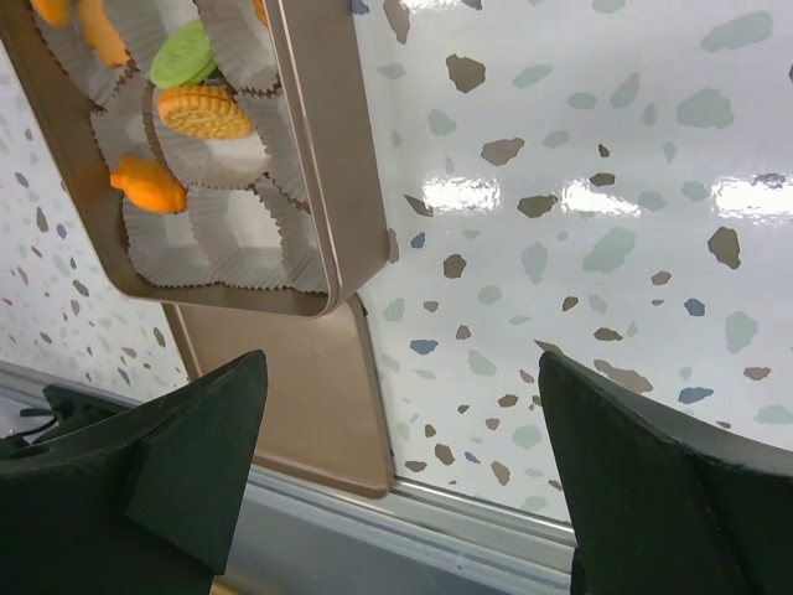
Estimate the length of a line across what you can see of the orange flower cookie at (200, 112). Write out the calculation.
True size ≈ 4.2 cm
Edges: (159, 112), (242, 112)
Size in the image = 242 - 159 = 83 px
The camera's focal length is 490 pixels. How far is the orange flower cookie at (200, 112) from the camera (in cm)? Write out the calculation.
Depth = focal length * true size / size in the image = 490 * 4.2 / 83 = 24.8 cm
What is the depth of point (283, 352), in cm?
36.4
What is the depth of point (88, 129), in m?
0.299
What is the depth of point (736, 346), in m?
0.225
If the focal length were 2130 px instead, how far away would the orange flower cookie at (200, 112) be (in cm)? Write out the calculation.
Depth = focal length * true size / size in the image = 2130 * 4.2 / 83 = 107.8 cm
